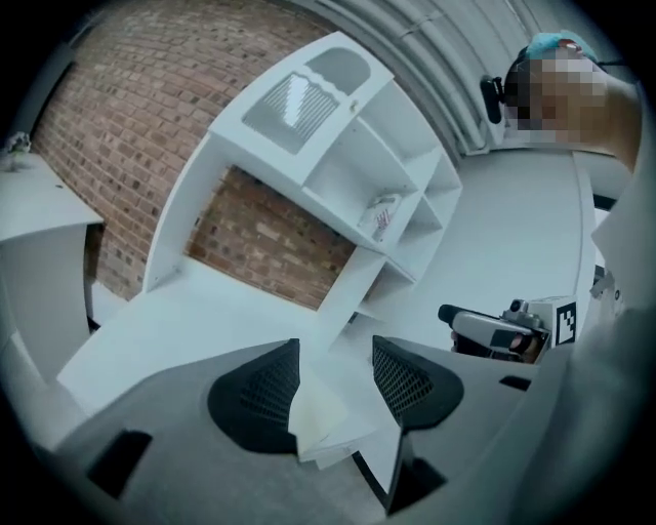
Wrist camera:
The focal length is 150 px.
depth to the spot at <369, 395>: 518 mm.
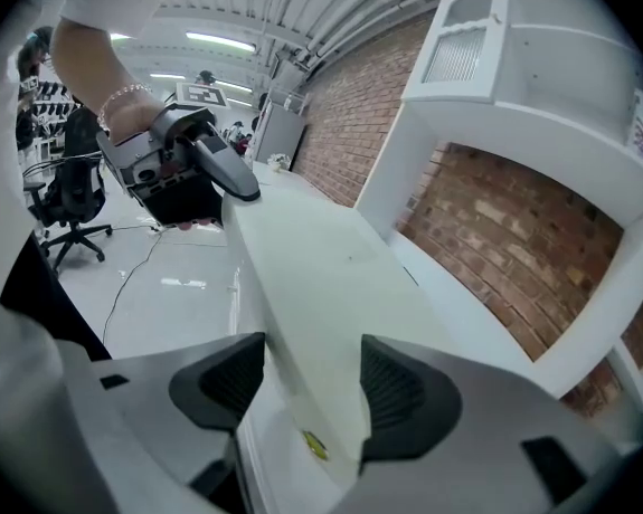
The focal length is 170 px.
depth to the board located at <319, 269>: 120 mm.
